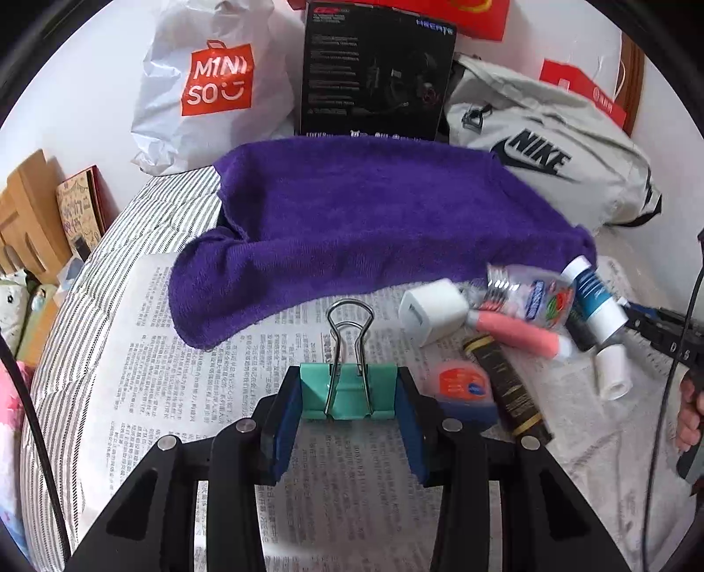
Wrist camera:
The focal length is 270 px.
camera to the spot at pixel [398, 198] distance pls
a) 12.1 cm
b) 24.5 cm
b

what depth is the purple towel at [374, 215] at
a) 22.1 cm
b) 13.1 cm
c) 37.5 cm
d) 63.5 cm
a

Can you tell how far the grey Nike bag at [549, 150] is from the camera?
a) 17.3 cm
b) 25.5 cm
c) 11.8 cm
b

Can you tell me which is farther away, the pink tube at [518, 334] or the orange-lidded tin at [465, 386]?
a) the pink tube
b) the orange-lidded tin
a

